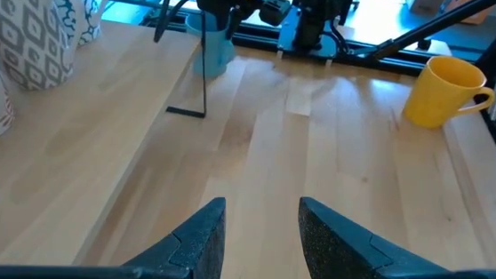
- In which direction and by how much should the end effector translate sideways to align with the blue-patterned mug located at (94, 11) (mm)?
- 181 mm to the left or so.
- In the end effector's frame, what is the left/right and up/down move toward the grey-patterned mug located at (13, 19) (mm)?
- Shift 198 mm to the left and 83 mm up.
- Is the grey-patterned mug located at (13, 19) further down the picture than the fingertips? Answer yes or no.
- No.
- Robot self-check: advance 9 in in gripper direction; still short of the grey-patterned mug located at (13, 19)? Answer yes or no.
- No.
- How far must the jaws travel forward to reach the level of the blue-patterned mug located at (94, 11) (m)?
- The blue-patterned mug located at (94, 11): 0.289 m.
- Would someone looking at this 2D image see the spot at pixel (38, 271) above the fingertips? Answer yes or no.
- No.
